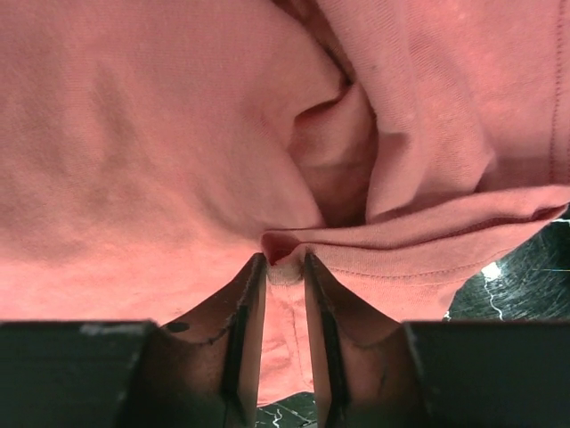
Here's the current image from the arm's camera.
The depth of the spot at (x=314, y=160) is 0.128 metres.
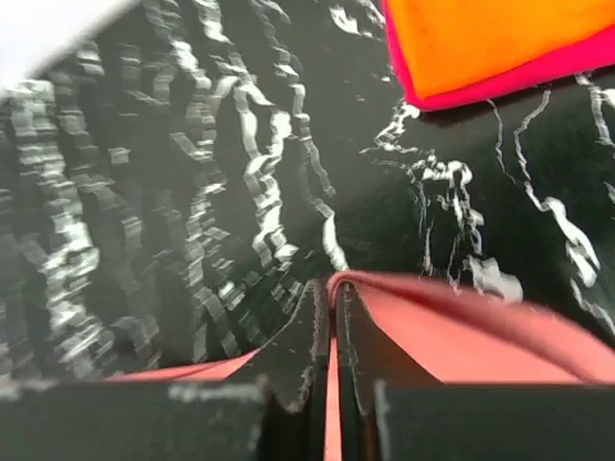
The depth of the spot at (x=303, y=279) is 0.360 metres.
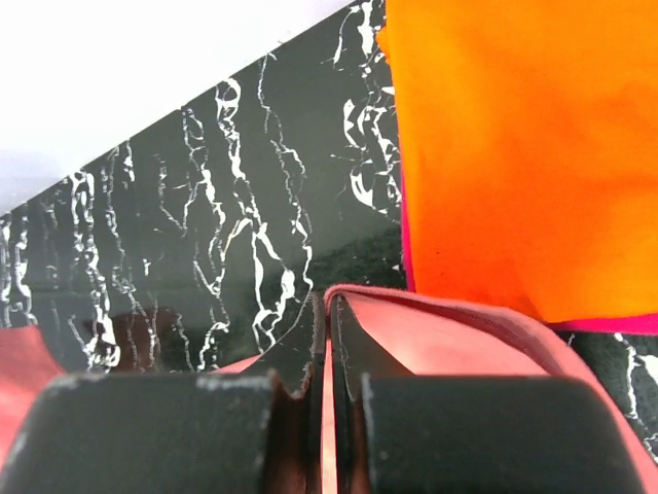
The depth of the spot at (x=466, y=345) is 0.208 metres.
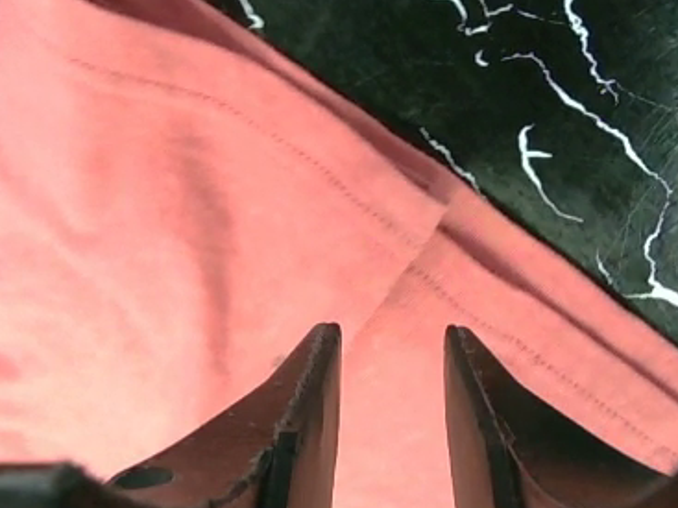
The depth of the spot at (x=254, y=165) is 0.194 metres.
